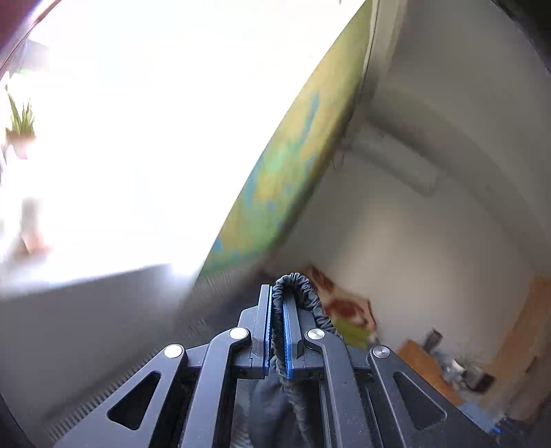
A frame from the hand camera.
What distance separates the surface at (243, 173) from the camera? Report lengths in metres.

0.63

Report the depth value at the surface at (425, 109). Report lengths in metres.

1.33

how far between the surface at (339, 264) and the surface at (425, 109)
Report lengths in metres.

1.78

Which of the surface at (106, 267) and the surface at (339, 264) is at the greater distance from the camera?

surface at (339, 264)

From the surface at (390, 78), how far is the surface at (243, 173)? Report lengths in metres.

1.79

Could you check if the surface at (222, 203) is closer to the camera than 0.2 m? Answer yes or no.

no

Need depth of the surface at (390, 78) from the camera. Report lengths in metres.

1.29

